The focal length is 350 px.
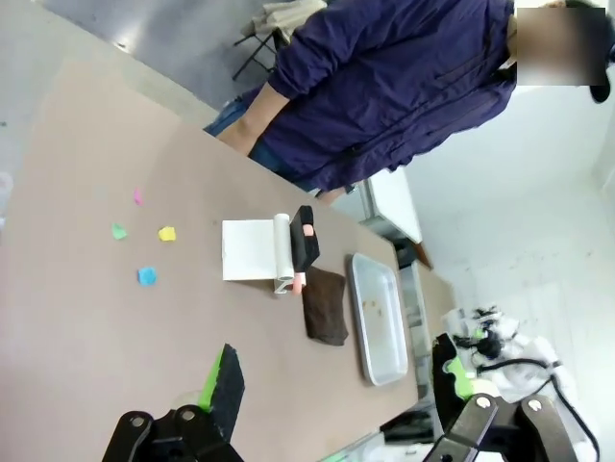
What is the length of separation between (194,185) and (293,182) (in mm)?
382

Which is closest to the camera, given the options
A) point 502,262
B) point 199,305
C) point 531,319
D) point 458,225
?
point 199,305

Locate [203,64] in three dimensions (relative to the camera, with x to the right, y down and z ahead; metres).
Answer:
(-0.684, -1.117, 2.022)

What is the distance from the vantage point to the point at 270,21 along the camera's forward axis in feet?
7.23

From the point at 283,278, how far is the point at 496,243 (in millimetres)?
3716

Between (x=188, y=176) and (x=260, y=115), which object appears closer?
(x=188, y=176)

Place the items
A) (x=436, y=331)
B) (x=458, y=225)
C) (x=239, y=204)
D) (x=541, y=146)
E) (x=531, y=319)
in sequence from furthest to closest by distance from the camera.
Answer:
(x=458, y=225) → (x=531, y=319) → (x=541, y=146) → (x=436, y=331) → (x=239, y=204)

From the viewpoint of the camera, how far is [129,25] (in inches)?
60.20

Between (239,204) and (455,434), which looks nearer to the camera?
(455,434)

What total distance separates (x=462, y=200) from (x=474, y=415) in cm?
405.5

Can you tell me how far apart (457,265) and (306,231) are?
374.8 cm

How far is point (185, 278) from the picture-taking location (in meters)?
0.47

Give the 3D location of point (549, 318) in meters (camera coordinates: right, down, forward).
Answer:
(2.540, 0.862, 2.982)

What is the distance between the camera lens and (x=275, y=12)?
218.4cm

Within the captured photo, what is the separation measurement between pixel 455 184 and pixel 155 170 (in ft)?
11.43

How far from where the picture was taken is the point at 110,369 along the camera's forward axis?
33.3cm

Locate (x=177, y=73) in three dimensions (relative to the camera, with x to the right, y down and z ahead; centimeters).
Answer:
(-76.4, -94.9, 178.9)

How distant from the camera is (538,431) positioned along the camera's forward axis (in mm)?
65

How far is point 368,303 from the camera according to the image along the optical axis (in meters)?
0.96

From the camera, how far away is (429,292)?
2.29m

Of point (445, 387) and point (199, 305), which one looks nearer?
point (445, 387)

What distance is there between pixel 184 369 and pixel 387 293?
31.61 inches

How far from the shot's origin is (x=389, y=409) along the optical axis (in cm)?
88.5
